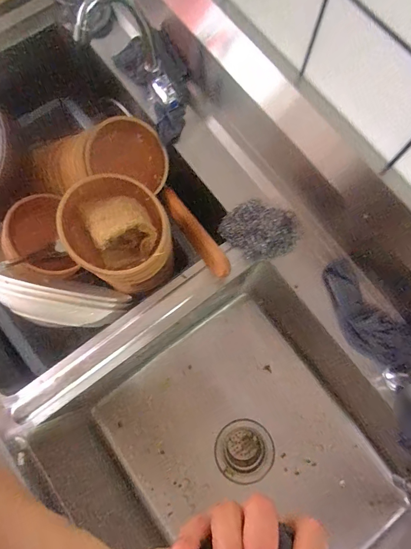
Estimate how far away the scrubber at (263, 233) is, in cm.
48.6
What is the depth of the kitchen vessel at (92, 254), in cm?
45.0
